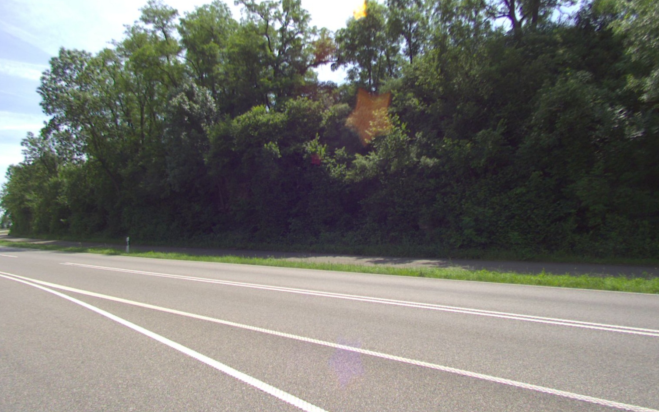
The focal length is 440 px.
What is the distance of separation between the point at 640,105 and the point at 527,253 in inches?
351

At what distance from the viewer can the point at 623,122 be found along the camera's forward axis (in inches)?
655

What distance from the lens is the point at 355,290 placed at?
999cm

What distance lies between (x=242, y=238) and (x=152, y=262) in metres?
10.4

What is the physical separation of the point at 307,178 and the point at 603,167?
47.5 feet

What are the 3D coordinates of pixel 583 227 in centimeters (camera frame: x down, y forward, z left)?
(87, 1884, -1059)

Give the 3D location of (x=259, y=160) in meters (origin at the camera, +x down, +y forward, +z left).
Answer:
(-2.71, 26.52, 4.28)

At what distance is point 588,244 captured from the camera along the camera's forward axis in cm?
1696

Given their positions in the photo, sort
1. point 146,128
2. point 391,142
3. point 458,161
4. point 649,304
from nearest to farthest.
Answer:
point 649,304
point 458,161
point 391,142
point 146,128

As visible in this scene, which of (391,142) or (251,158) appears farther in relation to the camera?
(251,158)

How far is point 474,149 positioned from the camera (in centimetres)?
2087

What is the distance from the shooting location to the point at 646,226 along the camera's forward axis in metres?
16.4

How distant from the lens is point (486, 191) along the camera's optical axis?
1959cm

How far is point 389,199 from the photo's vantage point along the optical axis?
23.0 meters

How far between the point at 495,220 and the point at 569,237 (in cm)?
277

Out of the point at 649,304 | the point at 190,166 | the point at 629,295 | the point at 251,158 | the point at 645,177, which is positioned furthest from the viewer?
the point at 190,166

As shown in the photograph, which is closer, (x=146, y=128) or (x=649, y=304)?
(x=649, y=304)

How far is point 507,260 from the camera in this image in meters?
18.0

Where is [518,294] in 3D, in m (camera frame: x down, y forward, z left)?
(1.77, 9.19, -3.89)

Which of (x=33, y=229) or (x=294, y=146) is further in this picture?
(x=33, y=229)

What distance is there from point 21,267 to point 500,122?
74.3 ft

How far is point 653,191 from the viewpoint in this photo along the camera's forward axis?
19.2 metres

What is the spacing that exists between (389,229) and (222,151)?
1219 centimetres
